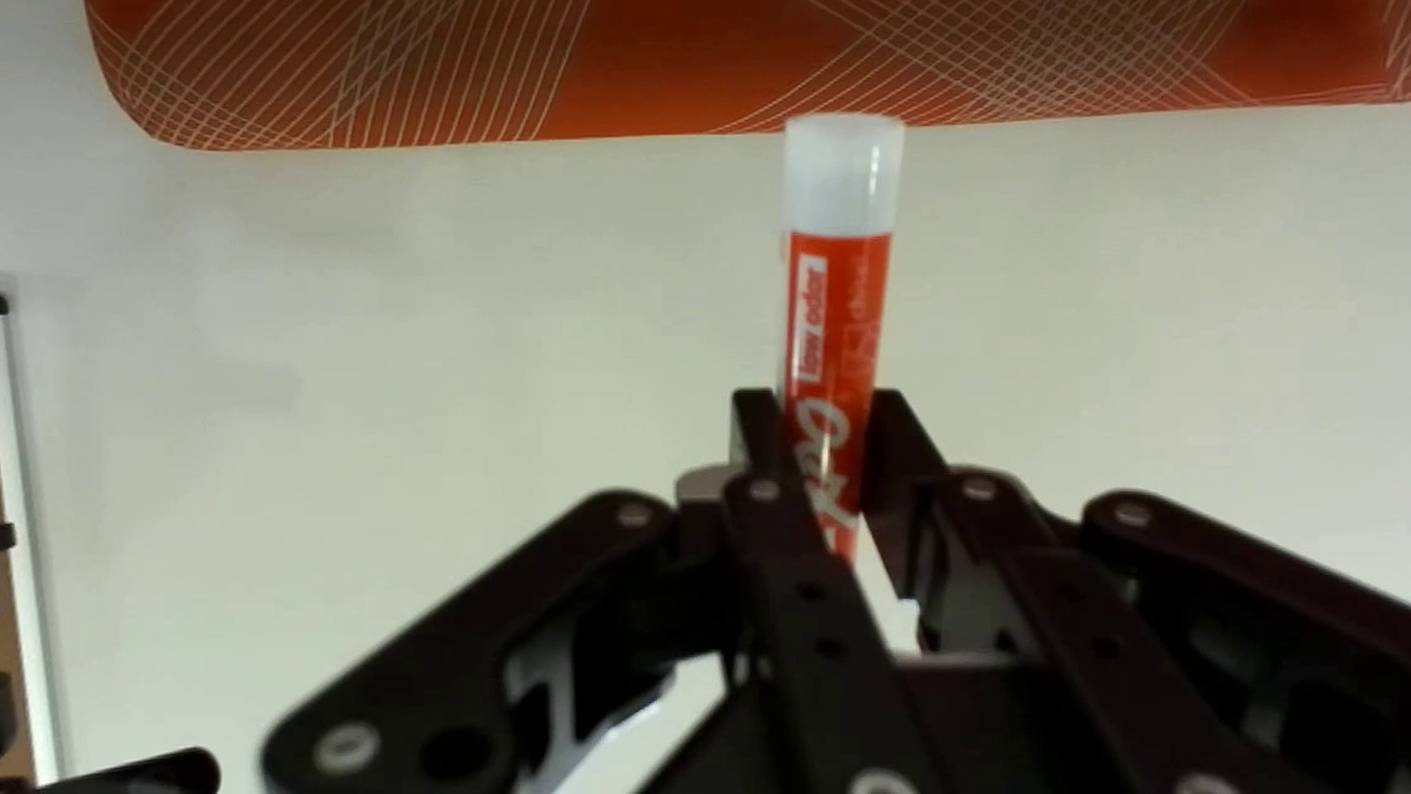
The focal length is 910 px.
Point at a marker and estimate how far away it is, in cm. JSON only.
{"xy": [836, 296], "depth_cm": 14.2}
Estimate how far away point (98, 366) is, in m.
0.958
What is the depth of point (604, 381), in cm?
103.7
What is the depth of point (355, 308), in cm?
98.4
